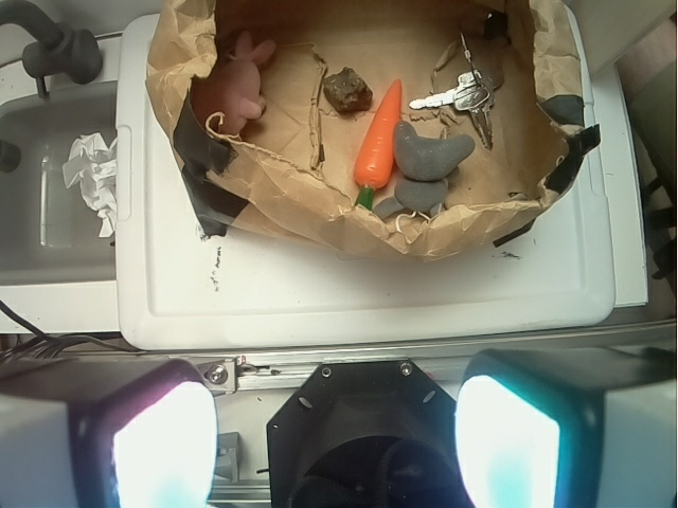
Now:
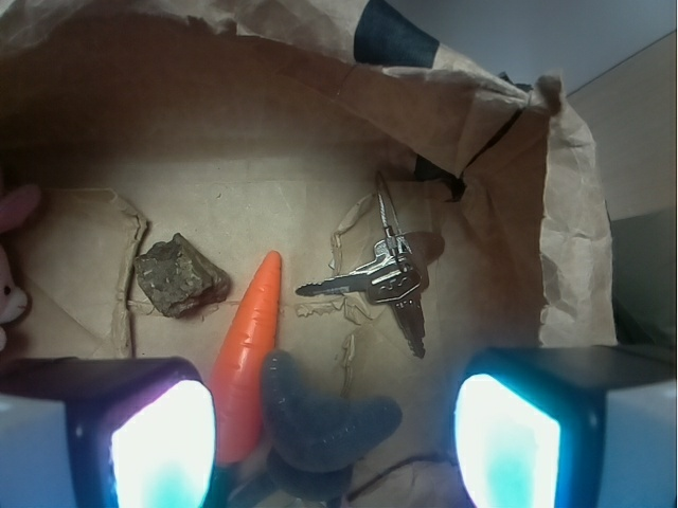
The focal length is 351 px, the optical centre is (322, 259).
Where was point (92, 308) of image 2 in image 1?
[298, 109]
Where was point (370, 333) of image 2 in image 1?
[456, 132]
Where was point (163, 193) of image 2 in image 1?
[334, 50]
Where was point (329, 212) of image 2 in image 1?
[430, 60]
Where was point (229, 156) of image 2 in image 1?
[370, 29]
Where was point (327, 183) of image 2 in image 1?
[428, 44]
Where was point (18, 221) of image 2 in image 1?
[264, 59]
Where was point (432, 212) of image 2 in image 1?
[497, 57]
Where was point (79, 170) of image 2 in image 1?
[290, 39]
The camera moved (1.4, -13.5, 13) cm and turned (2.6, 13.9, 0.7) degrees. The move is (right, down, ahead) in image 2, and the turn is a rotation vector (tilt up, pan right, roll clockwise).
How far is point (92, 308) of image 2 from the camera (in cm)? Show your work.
Match in image 1: (298, 109)
Lens distortion: too large to triangulate
Depth by eye ≈ 15.4 cm
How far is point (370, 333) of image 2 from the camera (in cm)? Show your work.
Match in image 1: (456, 132)
Lens distortion: small
Without the rotation = (456, 132) rotated by (-2.6, -13.9, -0.7) degrees = (363, 156)
Shift in y = 156 − 333 = -177 px
Pixels from centre = 156 − 259 = -103 px
Depth = (focal length × move down − pixels from centre × move ahead) ÷ shift = (351 × (-13.5) − (-103) × 13) ÷ (-177) = (-4738.5 − (-1339)) ÷ (-177) = -3399.5 ÷ (-177) = 19.2 cm
